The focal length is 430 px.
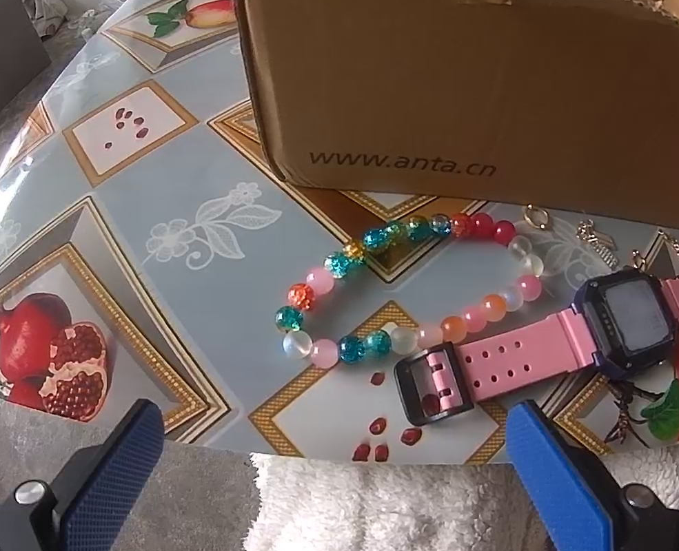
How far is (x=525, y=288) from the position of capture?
15.8 cm

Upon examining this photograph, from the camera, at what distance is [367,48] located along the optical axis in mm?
123

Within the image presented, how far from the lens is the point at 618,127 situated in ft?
0.440

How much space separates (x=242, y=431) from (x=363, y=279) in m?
0.075

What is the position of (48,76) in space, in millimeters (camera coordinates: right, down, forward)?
(-1046, -736, 1145)

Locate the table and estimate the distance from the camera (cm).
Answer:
(137, 213), 18.7 cm

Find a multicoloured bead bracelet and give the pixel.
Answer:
(365, 295)

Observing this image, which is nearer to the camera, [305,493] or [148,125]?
[305,493]

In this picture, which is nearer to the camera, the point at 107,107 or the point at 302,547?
the point at 302,547

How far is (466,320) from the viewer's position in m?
0.153

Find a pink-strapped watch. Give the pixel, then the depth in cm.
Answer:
(592,333), 14.3 cm

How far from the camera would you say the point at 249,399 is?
0.477 feet

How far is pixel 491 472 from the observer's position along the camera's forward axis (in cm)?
14.7

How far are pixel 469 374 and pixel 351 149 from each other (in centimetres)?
9.8

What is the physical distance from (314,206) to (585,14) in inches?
5.36

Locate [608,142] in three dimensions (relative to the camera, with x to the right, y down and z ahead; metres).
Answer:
(0.111, -0.055, 0.143)

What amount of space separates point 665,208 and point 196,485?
65.7 centimetres

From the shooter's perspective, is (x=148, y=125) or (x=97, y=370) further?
(x=148, y=125)

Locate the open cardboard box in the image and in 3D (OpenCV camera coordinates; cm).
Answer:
(502,75), at (5.6, -6.8, 12.5)

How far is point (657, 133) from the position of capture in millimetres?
131

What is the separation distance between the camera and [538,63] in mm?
118

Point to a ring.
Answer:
[595,237]
